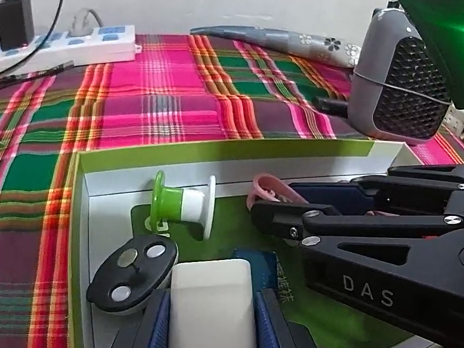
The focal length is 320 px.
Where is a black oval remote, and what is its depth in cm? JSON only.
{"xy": [135, 273], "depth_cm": 13.3}
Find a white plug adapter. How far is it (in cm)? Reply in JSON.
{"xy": [213, 320], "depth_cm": 10.8}
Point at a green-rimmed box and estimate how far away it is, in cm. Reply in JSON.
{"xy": [211, 155], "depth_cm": 18.2}
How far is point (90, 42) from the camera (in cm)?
30.0
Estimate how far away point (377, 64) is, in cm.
22.0
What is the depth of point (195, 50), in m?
0.365
